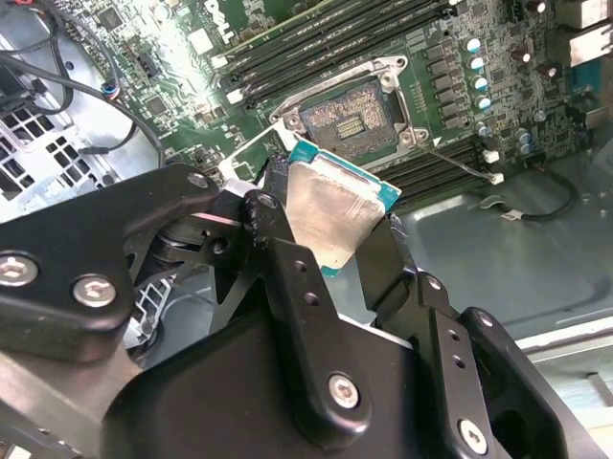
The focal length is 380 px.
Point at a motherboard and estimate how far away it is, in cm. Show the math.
Position in the image: (486, 83)
Edges: (123, 102), (601, 102)
Span in the image = 601 − 123 = 478 px
Actual span ≈ 32.9 cm
Depth = focal length × actual span ÷ span in the image = 380 × 32.9 ÷ 478 = 26.2 cm
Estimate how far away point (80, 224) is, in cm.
7.1
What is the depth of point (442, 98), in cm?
26.0
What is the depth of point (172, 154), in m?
0.295
